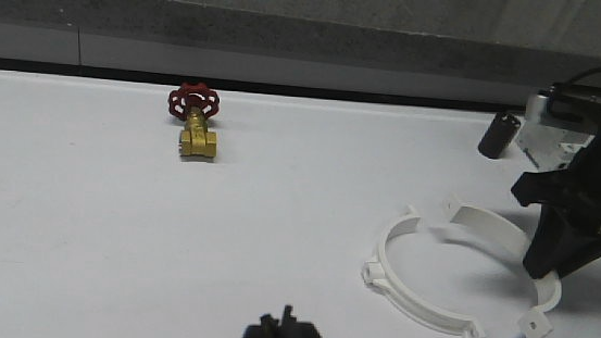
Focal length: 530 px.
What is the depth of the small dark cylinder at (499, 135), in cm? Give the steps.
Actual size ≈ 3.0 cm
Opposite edges: (487, 128), (510, 142)
Size in the image = sqrt((510 - 487)^2 + (142 - 128)^2) = 27 px
Distance = focal length * actual size / size in the image = 530 * 3.0 / 27 = 58.9 cm
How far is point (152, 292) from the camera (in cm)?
40.2
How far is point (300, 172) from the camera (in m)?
0.544
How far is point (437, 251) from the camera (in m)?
0.499
